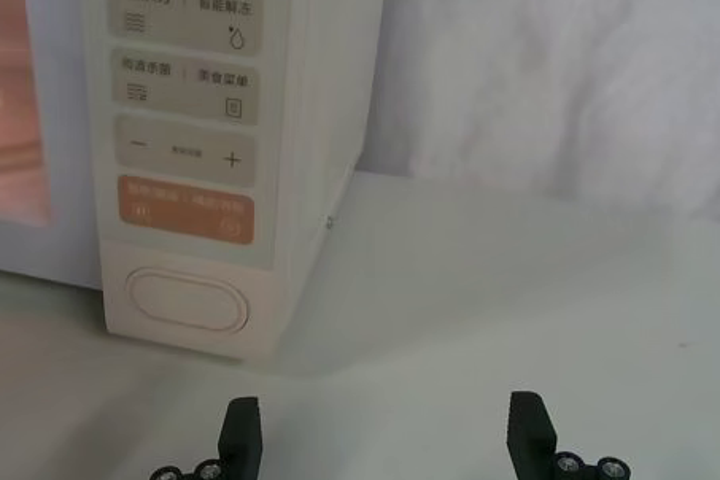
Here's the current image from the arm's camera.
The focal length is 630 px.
the button camera range (centimeters): 27.9
the button end-to-end length (centimeters): 5.6
the control panel depth from viewpoint (centimeters): 23.2
